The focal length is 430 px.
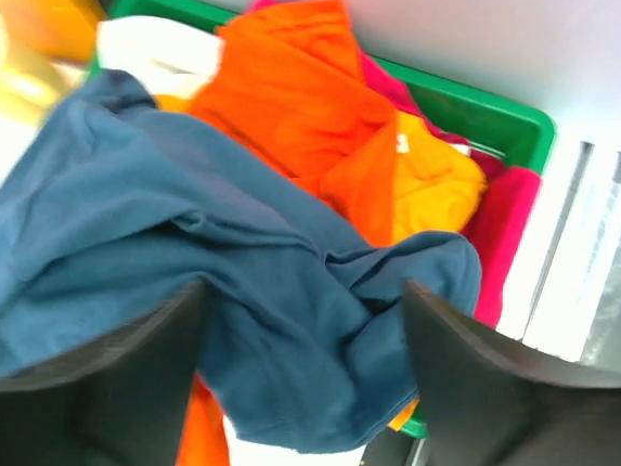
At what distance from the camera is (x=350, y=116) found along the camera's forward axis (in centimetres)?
29.0

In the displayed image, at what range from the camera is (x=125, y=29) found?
0.344m

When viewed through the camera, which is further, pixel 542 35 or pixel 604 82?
pixel 604 82

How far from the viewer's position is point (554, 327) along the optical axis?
1.106 ft

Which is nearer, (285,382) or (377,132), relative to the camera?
(285,382)

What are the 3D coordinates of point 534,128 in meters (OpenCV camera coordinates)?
(0.161, -0.075, 0.303)

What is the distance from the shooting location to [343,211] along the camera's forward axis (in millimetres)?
253

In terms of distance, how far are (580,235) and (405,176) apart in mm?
160

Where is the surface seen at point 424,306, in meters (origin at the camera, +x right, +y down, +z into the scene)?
(0.033, 0.021, 0.122)

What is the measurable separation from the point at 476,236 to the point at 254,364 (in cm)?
22.6

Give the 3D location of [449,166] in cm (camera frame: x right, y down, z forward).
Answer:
(10.4, -5.0, 31.6)

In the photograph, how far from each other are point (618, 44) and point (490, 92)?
8.6 cm

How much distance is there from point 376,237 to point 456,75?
14.8 centimetres

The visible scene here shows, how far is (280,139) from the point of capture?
0.956 ft

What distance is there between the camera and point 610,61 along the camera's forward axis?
0.820 feet

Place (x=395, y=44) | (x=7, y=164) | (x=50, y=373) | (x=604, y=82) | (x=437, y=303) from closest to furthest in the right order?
(x=50, y=373) → (x=437, y=303) → (x=604, y=82) → (x=395, y=44) → (x=7, y=164)

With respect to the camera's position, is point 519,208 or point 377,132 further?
point 519,208

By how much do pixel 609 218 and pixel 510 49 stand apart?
17.2 centimetres

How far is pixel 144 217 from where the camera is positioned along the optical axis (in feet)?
0.499

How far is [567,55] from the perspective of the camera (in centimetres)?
25.8

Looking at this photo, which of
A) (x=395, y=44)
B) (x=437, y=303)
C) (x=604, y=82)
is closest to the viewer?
(x=437, y=303)

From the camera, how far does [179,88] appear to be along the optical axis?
1.205 ft
